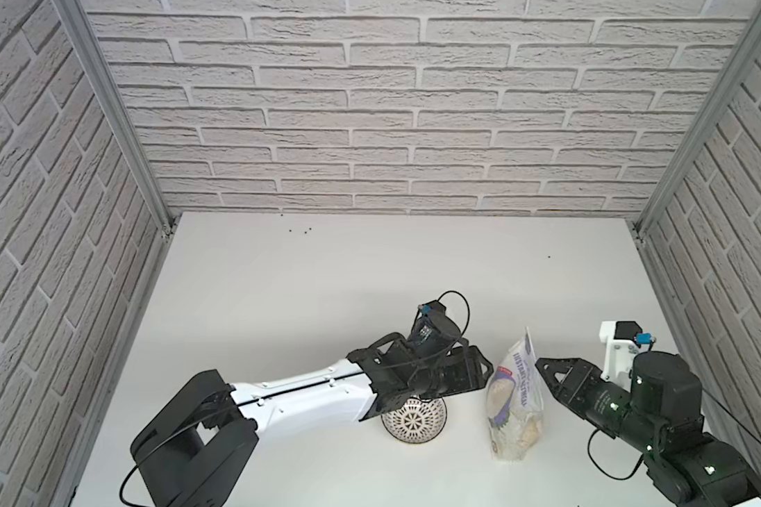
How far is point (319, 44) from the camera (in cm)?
91.9
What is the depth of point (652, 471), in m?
0.561
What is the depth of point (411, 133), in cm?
107.1
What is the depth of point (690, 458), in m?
0.532
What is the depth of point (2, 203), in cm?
72.1
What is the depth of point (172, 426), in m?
0.477
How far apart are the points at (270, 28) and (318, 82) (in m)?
0.129
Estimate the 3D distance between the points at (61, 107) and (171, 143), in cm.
24.9
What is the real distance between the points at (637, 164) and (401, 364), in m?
0.807
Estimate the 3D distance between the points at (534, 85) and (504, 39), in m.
0.119
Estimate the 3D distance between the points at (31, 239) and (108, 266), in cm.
23.3
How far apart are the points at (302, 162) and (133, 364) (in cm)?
55.0
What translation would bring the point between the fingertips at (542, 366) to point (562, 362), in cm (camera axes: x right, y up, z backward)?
1.2, 1.4, 4.8
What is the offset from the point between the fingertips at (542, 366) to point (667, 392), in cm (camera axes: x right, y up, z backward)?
6.6, 1.2, 21.3
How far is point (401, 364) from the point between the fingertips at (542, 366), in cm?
23.6
